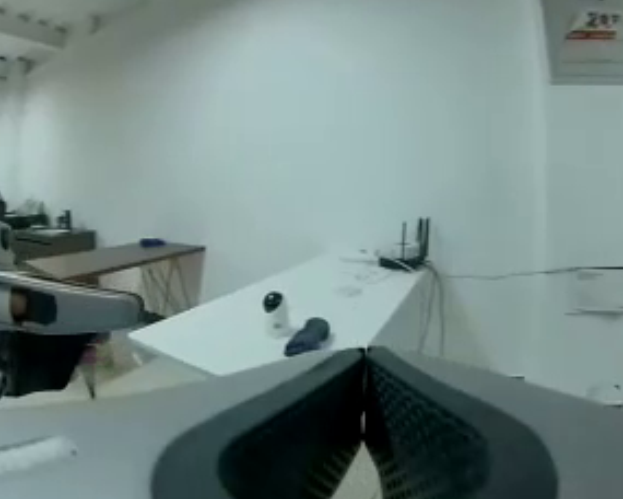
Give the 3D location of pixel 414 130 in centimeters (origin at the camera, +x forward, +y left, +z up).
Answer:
(143.0, -47.9, 56.1)

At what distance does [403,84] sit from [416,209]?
0.62 metres

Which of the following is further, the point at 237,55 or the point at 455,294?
the point at 237,55

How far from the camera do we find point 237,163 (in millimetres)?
1920

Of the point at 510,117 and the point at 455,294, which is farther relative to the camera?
the point at 455,294

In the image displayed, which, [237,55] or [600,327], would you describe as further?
[237,55]

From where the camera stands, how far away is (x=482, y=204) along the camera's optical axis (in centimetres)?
135.9

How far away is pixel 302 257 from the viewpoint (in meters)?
1.85

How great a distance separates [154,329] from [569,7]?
184.5 cm

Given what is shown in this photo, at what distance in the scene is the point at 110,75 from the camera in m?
2.37

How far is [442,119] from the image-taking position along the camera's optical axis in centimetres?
135.8

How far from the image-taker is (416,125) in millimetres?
1420

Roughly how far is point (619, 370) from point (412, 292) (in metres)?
1.01

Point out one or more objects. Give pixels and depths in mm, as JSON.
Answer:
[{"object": "cloth", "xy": [309, 335], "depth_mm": 763}]

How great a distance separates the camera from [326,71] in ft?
5.12

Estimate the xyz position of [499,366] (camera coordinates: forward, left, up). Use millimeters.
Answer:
(1464, -907, -618)

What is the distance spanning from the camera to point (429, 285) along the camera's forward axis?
1480 mm

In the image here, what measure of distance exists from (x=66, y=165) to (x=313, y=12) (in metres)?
2.77
